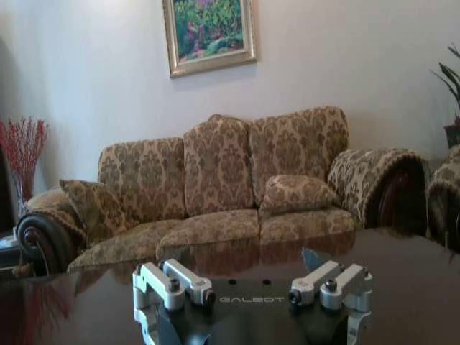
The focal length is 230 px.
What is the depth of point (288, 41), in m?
2.022
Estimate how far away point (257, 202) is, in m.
1.762
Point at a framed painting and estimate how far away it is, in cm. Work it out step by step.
Position in the image: (210, 32)
Edge pixels: (166, 38), (253, 31)
Span in the image = sqrt((253 - 166)**2 + (38 - 31)**2) = 87 px
Physical span ~ 77.8 cm
Depth = focal length * physical span / span in the image = 230 * 77.8 / 87 = 205.7 cm
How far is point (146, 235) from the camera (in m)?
1.412
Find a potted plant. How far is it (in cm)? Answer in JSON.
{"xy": [449, 78], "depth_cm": 175.7}
